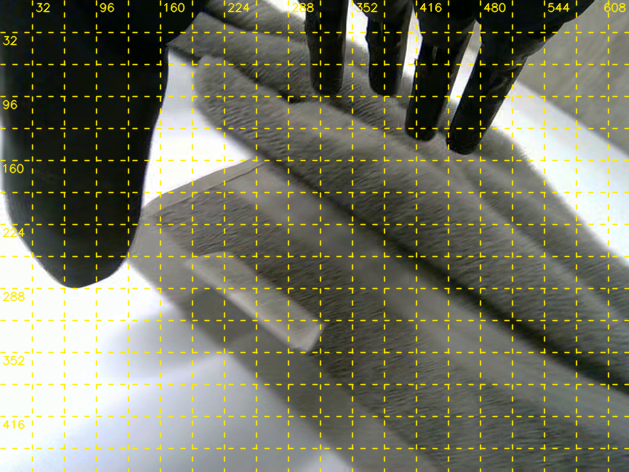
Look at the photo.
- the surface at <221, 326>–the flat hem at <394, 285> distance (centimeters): 10
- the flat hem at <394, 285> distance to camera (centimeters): 23
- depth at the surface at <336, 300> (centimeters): 21
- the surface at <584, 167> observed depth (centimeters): 48
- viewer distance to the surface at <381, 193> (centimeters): 25
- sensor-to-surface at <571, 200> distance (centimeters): 39
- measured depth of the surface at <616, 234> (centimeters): 37
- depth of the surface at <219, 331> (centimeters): 19
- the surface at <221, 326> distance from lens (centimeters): 19
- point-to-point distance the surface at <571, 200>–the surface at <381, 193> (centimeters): 26
